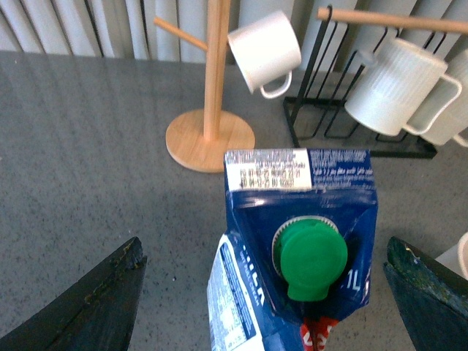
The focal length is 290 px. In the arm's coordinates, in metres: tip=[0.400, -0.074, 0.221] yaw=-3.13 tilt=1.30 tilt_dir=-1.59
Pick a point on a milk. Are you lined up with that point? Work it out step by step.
Milk: at (299, 241)
Spot straight below the gripper: (249, 270)
Offset right in the picture ≈ 0.020 m
Offset up in the picture ≈ 0.010 m
Picture right, in the arm's axes = (cos(yaw), sin(yaw)) = (cos(-3.13), sin(-3.13)) = (-1.000, -0.012)
Picture up, in the arm's axes = (-sin(yaw), cos(yaw)) = (0.012, -1.000)
Move = offset right × picture right + offset up × picture up = 0.020 × (-1.000, -0.012) + 0.010 × (0.012, -1.000) = (-0.020, -0.010) m
Target = tip + move = (0.400, -0.074) + (-0.020, -0.010) = (0.380, -0.084) m
Distance to move = √((-0.020)² + (-0.010)²) = 0.022 m
Lined up (within 0.02 m)? 0.022 ≥ 0.02, so no
